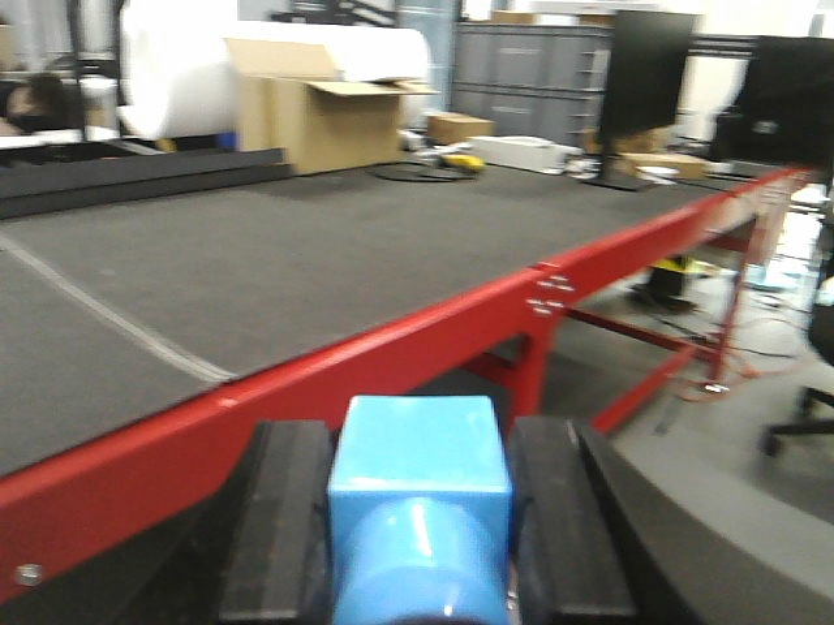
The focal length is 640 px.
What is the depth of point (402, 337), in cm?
85.4
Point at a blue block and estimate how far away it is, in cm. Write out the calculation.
Position in the image: (418, 491)
Edge pixels: (331, 510), (510, 510)
Span in pixels = 510 − 331 = 179 px
True span ≈ 2.7 cm
Distance from the camera = focal length × true span / span in pixels = 640 × 2.7 / 179 = 9.7 cm
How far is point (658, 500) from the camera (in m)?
0.093
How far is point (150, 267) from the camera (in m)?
1.051
